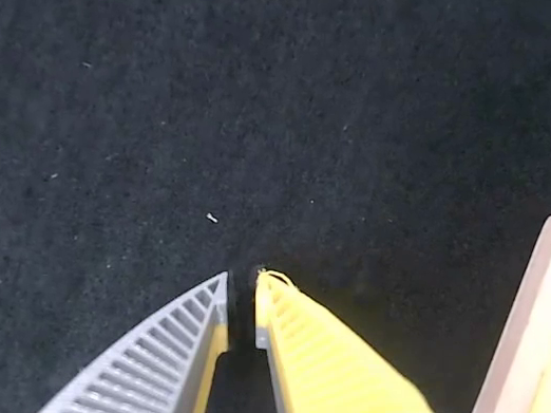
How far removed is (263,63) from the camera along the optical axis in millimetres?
139

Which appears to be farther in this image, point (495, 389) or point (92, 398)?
point (495, 389)

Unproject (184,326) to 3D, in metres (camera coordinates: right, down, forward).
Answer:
(-0.020, 0.027, 0.107)

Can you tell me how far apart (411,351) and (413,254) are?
1.09 inches

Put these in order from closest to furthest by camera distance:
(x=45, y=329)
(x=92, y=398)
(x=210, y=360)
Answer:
(x=92, y=398)
(x=210, y=360)
(x=45, y=329)

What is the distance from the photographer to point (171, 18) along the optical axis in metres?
0.137

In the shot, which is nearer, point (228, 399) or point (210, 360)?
point (210, 360)

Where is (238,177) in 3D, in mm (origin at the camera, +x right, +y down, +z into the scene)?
(-11, -8, 136)

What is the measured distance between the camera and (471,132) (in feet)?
0.472

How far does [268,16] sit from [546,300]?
111 millimetres

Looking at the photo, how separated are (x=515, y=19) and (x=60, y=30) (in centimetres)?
13.2

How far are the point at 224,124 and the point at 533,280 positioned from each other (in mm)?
97

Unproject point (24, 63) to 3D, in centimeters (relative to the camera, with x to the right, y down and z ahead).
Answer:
(-7.0, -4.0, 13.2)

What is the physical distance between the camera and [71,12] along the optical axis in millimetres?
134

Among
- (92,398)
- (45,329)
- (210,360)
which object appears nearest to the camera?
(92,398)

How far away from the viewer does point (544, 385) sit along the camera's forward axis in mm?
133

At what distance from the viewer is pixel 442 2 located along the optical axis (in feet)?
0.477

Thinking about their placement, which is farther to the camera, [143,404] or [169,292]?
[169,292]

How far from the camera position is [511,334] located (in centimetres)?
13.7

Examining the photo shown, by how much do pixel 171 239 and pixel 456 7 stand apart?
0.107 m

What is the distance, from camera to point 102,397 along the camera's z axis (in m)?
0.082

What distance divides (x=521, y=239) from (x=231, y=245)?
8.4cm

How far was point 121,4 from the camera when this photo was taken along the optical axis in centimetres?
13.6
